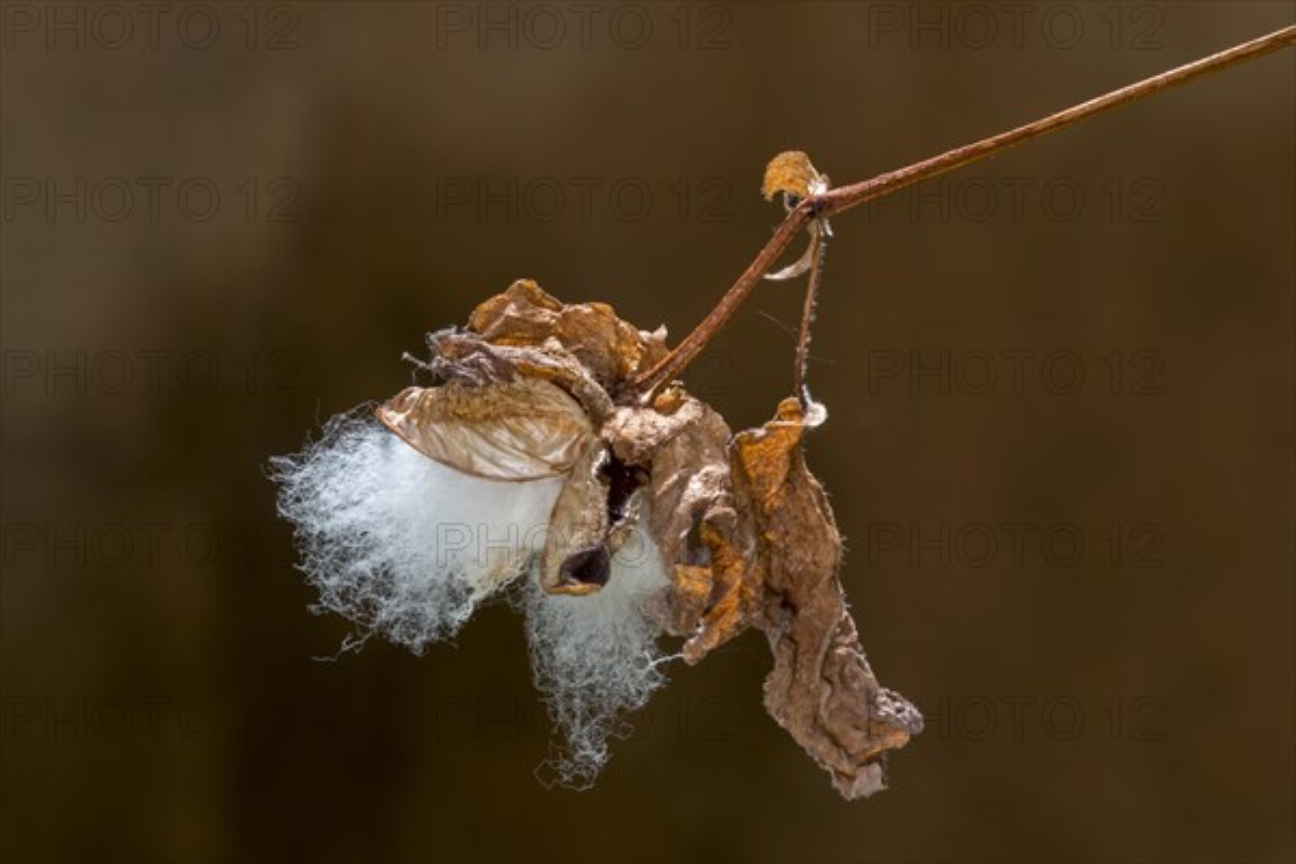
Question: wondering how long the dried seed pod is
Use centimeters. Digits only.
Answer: 7.8

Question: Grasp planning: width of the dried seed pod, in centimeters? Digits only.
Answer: 4.6

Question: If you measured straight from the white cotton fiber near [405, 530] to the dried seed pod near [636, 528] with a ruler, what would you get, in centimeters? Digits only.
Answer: 3.3

